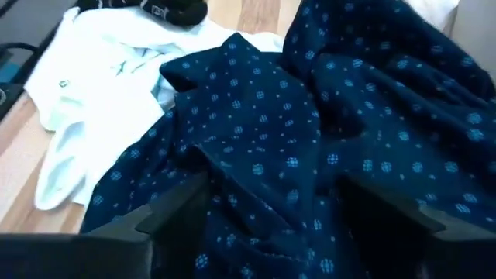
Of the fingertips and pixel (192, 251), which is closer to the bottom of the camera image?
Pixel (192, 251).
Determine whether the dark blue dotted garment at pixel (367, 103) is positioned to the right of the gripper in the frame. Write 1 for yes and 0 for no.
1
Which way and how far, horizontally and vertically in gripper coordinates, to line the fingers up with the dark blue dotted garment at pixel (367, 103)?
4.6 centimeters right, 3.0 centimeters up.
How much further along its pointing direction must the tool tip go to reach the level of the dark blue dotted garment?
Roughly 2.5 centimeters.
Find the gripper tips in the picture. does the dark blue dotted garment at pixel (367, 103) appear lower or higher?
Higher.
